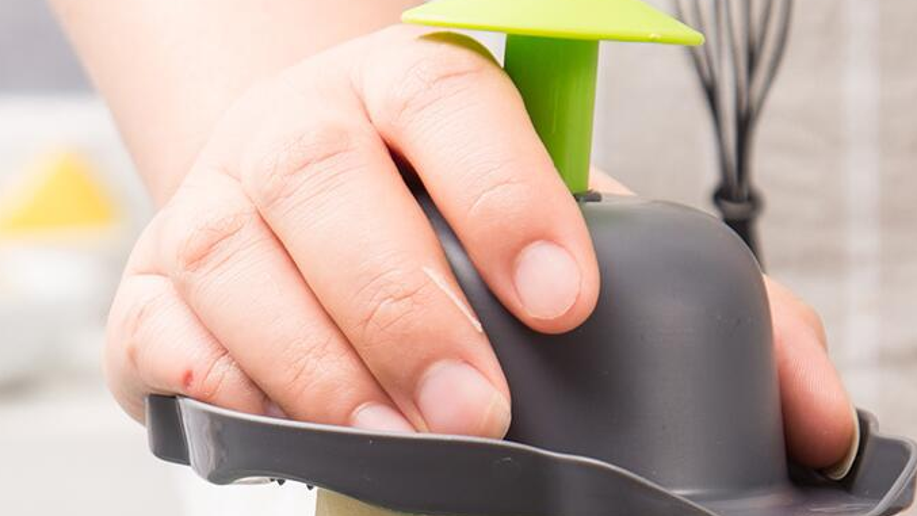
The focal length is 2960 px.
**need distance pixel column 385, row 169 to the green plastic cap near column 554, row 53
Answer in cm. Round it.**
3 cm

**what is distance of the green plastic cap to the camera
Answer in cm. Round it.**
47 cm

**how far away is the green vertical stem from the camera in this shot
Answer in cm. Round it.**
48 cm

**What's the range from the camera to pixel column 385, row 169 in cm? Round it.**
47 cm

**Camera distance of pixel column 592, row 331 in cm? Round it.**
46 cm

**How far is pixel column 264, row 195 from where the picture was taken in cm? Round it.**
47 cm

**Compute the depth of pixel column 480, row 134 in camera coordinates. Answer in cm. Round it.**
46 cm

